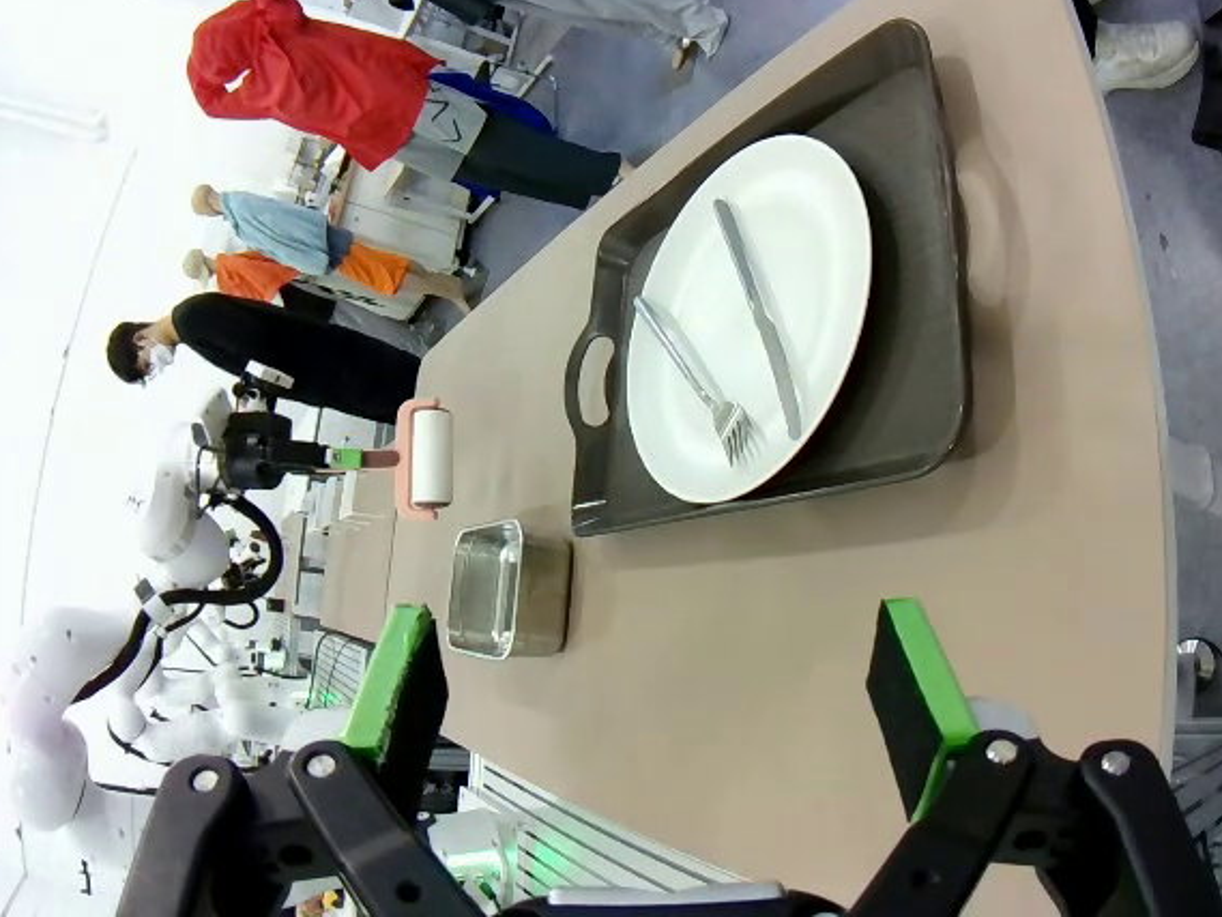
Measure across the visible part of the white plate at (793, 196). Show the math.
Real size ≈ 25.3 cm
Edge pixels: (689, 498), (809, 138)
Apparent size = √((809 - 689)² + (498 - 138)²) = 379 px
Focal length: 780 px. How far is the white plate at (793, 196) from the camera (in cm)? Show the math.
Distance = focal length · real size / apparent size = 780 · 25.3 / 379 = 52.1 cm
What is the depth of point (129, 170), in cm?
428.9
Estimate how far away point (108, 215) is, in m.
4.238
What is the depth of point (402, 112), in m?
2.114
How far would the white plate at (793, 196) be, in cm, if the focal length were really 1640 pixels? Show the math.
Distance = focal length · real size / apparent size = 1640 · 25.3 / 379 = 109.5 cm
